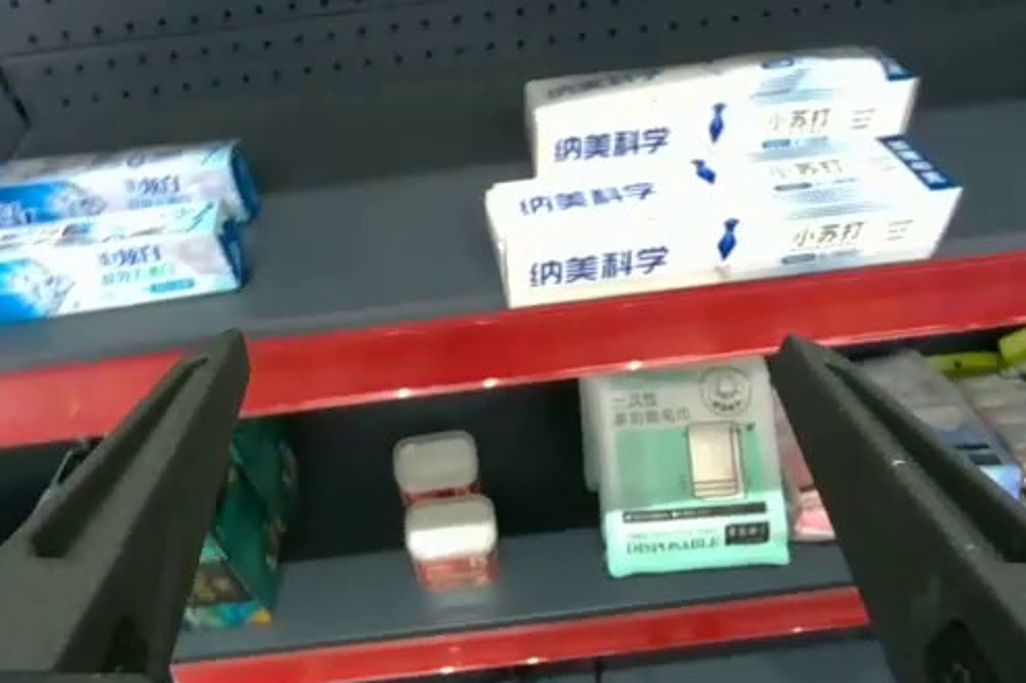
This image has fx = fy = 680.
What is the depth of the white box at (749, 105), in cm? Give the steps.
Real size ≈ 21.7 cm
Endpoints: (531, 131), (914, 86)
Apparent size = √((914 − 531)² + (131 − 86)²) = 386 px
Depth = focal length × real size / apparent size = 680 × 21.7 / 386 = 38.2 cm
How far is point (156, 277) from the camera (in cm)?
35.6
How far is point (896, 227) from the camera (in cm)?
32.7
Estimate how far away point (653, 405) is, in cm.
62.8
